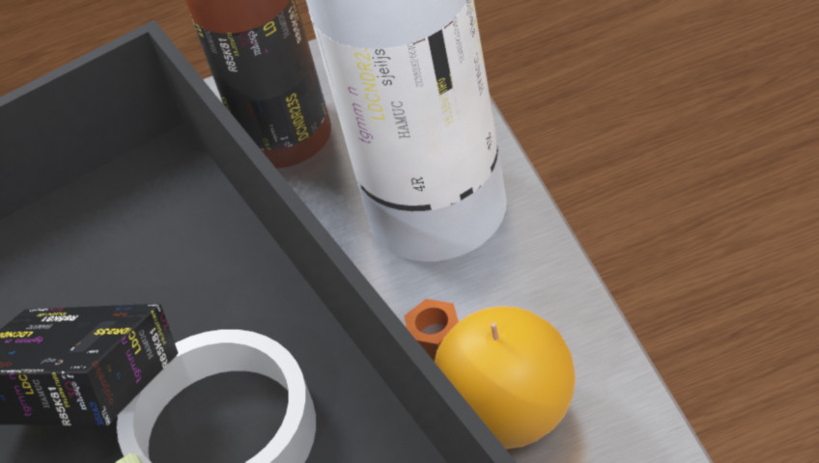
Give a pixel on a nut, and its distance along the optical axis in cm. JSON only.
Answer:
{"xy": [428, 317], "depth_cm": 71.0}

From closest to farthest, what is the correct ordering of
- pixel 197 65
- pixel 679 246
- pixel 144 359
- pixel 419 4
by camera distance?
1. pixel 419 4
2. pixel 144 359
3. pixel 679 246
4. pixel 197 65

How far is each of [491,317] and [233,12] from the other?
0.214 meters

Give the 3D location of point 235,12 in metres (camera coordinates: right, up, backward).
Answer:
(-0.089, 0.112, -0.720)

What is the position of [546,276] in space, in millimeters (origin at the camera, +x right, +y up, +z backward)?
(70, -23, -723)

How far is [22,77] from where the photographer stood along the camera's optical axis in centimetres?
230.6

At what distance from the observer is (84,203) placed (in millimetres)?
809

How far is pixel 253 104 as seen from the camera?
0.769m

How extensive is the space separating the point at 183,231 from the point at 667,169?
1.262 m

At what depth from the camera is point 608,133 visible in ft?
6.588

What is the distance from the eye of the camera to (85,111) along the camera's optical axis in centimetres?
79.7

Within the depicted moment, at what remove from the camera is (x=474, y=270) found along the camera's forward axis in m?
0.733

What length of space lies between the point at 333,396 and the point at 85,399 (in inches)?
4.78

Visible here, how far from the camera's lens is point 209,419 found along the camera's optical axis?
0.695 meters

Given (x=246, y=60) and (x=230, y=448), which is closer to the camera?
(x=230, y=448)

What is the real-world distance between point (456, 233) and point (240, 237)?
12.5cm

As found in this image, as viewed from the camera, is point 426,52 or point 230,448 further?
point 230,448

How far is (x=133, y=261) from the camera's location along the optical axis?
77.2cm
